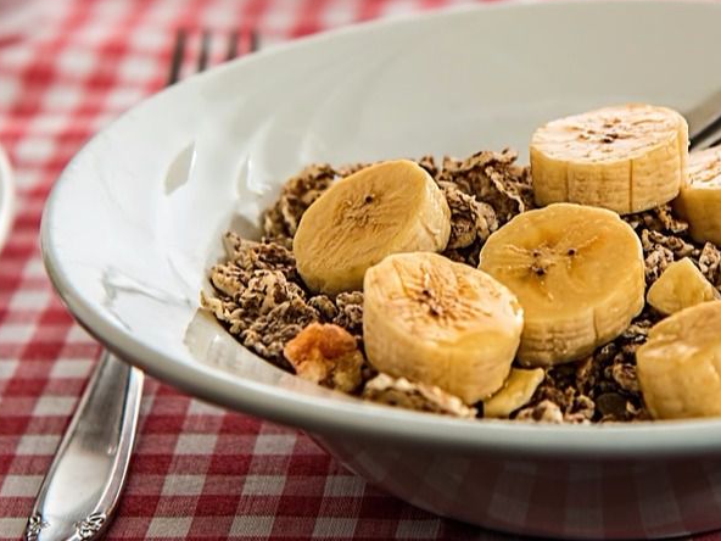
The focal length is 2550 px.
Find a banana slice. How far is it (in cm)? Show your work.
Location: (569, 278)
Edge pixels: (535, 208), (603, 342)
Size in the image = √((603 - 535)² + (342 - 208)²) = 150 px
Real size ≈ 3.0 cm
Depth = focal length × real size / size in the image = 2550 × 3.0 / 150 = 51.0 cm
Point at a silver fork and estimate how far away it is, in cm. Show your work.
Location: (107, 400)
Edge pixels: (65, 540), (229, 34)
Size in the image = √((229 - 65)² + (540 - 34)²) = 532 px
Real size ≈ 11.3 cm
Depth = focal length × real size / size in the image = 2550 × 11.3 / 532 = 54.2 cm
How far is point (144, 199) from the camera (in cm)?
54.7
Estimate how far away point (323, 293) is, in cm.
53.0
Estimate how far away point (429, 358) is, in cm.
48.2
